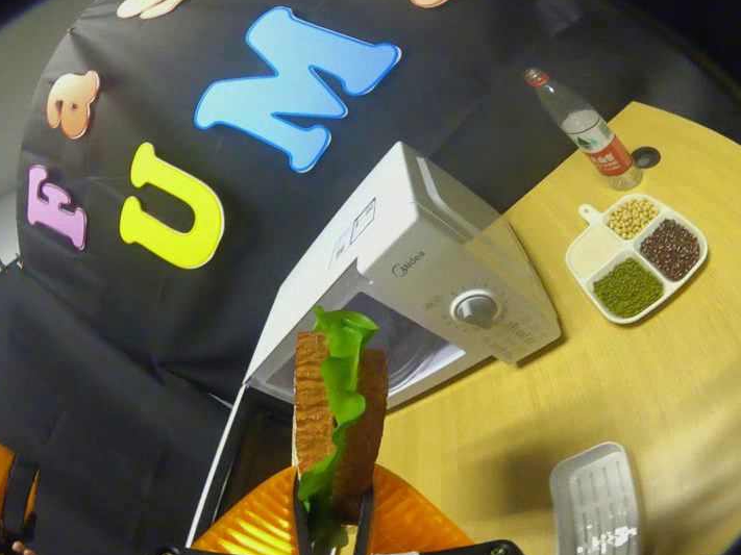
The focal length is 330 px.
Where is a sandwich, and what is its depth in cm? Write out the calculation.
Pixel: (340, 368)
Endpoints: (292, 438), (379, 440)
Apparent size = sqrt((379 - 292)^2 + (440 - 438)^2) = 87 px
True size ≈ 3.0 cm
Depth = focal length * true size / apparent size = 330 * 3.0 / 87 = 11.4 cm
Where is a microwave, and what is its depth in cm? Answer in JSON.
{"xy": [414, 260], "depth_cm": 25.9}
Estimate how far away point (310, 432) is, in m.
0.111
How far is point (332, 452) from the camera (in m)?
0.103
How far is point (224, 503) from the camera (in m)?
0.398
